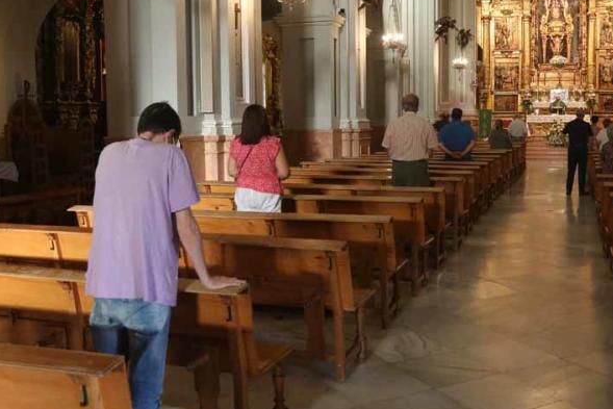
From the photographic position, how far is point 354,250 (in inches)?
218

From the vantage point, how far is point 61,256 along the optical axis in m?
4.65

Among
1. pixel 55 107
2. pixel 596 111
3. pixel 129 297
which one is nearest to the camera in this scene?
pixel 129 297

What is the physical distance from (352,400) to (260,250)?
1.03 meters

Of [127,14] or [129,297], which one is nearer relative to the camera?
[129,297]

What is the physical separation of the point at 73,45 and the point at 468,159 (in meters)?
7.17

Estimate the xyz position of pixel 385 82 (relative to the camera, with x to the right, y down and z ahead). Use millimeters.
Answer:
(2006, -3075, 18399)

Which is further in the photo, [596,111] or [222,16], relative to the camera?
[596,111]

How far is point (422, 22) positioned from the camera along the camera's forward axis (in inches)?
779

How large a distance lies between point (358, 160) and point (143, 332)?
9.13m

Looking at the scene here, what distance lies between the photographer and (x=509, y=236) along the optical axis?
30.6ft

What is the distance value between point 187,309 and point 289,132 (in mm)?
10701

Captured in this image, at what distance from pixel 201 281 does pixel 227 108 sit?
21.6 feet

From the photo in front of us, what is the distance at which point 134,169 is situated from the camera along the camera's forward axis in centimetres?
283

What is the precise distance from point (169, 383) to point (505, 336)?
2.33m

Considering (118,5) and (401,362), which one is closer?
(401,362)

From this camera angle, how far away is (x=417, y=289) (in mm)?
6452

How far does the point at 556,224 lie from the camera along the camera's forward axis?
10.4 m

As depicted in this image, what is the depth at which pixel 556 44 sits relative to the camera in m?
29.6

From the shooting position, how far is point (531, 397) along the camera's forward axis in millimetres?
3992

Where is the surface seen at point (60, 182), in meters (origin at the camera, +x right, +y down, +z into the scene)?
(-3.84, -0.35, 11.88)

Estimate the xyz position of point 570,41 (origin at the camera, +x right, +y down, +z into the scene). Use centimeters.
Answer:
(1091, -675, 2945)

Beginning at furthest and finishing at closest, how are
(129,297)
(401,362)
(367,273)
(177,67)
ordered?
1. (177,67)
2. (367,273)
3. (401,362)
4. (129,297)
